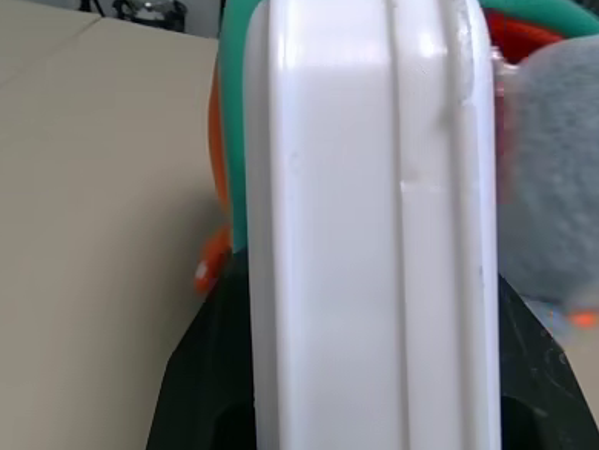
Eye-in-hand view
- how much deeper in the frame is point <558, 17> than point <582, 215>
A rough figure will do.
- 3 cm
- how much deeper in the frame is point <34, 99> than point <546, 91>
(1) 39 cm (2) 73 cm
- 1
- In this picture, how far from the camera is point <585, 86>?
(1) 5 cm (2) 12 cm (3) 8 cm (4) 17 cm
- 4
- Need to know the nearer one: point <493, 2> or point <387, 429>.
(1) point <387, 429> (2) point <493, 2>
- 1
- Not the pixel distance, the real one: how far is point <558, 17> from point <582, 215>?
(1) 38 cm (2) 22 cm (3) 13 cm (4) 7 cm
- 4
